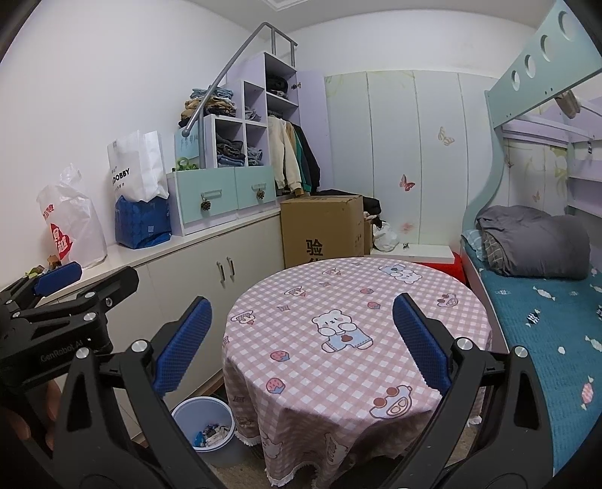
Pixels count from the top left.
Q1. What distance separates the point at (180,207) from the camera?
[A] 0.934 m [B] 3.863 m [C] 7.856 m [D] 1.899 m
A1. [A] 0.934 m

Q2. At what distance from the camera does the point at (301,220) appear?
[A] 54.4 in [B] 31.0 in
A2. [A] 54.4 in

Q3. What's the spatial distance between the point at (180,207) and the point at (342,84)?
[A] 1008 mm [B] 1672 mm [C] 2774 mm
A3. [B] 1672 mm

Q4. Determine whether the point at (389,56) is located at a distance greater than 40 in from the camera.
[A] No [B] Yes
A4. [B] Yes

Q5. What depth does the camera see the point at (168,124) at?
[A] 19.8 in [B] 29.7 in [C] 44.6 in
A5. [C] 44.6 in

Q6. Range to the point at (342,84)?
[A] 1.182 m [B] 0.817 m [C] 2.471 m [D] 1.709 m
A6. [D] 1.709 m

